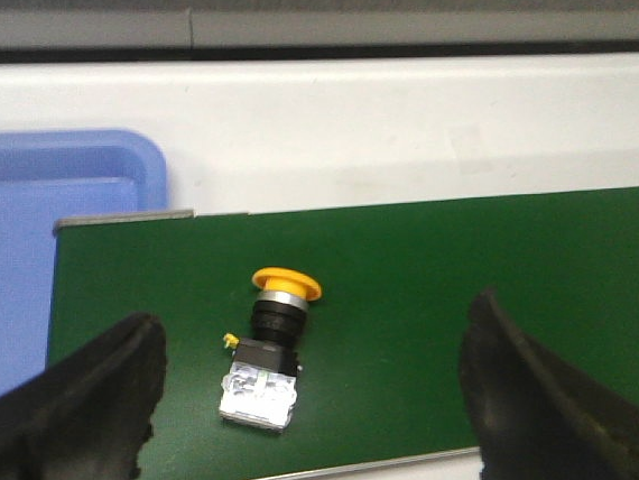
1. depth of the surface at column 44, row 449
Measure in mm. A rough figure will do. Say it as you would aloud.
Seventy-one millimetres
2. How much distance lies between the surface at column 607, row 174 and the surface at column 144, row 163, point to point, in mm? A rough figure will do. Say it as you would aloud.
Three hundred sixty-nine millimetres
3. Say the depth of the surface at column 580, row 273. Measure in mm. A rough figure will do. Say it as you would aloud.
Three hundred forty-two millimetres
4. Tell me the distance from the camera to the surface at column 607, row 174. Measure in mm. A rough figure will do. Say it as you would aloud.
Four hundred sixty millimetres
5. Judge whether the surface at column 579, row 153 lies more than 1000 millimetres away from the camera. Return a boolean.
False
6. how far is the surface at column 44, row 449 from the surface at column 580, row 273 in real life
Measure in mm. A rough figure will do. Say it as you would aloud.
Three hundred thirty-five millimetres
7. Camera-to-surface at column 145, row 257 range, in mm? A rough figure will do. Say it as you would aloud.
Three hundred thirteen millimetres
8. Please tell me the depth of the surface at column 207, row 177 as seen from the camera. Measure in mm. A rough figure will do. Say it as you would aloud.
Four hundred twelve millimetres
